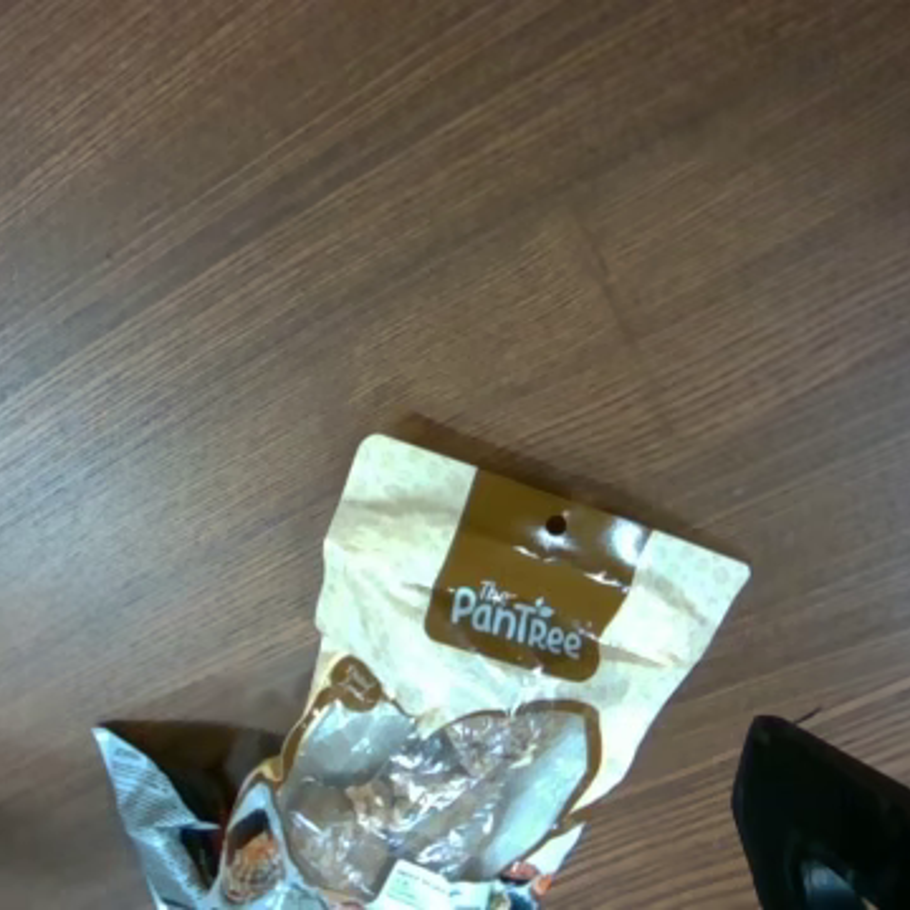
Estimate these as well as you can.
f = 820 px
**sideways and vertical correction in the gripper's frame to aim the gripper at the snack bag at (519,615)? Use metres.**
It's 0.064 m to the right and 0.107 m down in the gripper's frame.

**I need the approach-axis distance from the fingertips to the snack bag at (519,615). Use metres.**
0.176 m.

